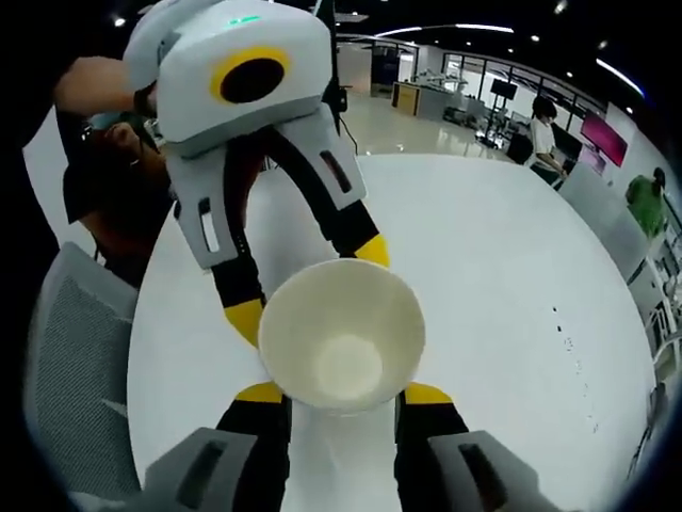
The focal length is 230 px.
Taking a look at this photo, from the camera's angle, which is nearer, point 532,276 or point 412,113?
point 532,276

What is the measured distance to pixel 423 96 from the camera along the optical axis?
308.2 cm

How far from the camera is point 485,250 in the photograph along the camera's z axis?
0.295 meters

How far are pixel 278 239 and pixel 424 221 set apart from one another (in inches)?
8.79

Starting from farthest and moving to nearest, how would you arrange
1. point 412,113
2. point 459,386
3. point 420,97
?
point 412,113 → point 420,97 → point 459,386

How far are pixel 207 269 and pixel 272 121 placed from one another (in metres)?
0.082

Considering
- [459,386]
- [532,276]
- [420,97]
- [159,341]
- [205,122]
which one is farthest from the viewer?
[420,97]

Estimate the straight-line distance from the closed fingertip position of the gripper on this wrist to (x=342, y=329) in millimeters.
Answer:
25

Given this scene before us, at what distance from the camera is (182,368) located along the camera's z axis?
0.186 m

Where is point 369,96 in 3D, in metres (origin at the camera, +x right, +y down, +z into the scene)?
(0.761, -5.061, 4.904)

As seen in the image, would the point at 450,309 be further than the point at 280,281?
No

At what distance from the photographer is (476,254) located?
0.289 m

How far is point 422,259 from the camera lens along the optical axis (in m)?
0.281

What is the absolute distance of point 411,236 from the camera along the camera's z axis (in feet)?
1.010

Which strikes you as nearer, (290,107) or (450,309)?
(290,107)

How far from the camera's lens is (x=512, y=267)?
0.275 metres

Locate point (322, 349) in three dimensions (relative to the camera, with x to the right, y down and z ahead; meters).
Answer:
(-0.012, 0.045, 0.125)

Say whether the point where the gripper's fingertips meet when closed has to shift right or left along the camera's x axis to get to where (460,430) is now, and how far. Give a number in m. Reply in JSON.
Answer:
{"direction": "right", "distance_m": 0.031}

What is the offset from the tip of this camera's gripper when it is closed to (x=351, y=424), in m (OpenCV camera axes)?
(-0.004, 0.079, 0.038)

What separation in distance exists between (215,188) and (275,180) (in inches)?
13.96

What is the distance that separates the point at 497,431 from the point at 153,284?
48.6 cm

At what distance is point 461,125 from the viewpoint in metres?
3.520

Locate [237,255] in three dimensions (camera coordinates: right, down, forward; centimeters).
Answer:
(-5.4, -0.9, 10.5)

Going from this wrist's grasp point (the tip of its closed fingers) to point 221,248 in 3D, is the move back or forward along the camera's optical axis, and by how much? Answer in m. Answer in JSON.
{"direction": "back", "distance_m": 0.027}

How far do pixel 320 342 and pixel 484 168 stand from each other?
65.8 cm

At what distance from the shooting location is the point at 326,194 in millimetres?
116

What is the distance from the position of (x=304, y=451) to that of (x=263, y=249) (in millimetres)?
250
